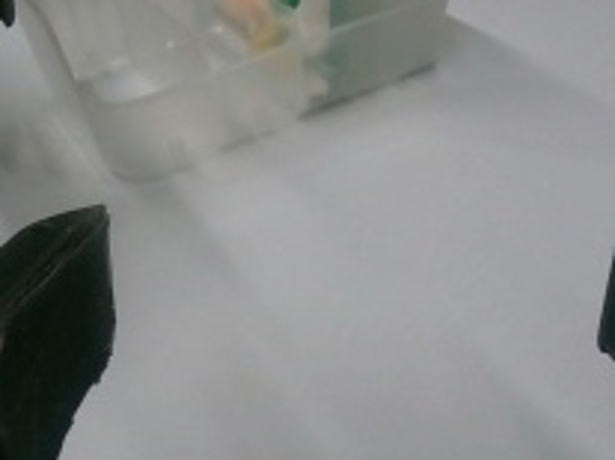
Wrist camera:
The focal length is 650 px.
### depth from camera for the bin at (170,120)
30.4 centimeters

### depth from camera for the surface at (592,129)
34.4 centimeters

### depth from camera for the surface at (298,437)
21.9 centimeters

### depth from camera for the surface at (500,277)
26.9 centimeters

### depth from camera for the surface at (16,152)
35.2 centimeters

